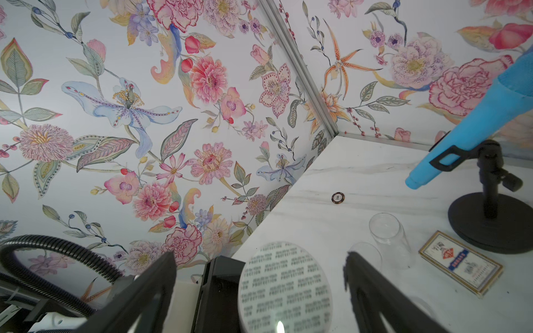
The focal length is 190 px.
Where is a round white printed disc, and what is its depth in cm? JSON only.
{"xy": [285, 288], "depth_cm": 10.8}
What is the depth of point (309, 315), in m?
0.101
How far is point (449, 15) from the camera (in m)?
0.335
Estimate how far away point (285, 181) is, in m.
0.826
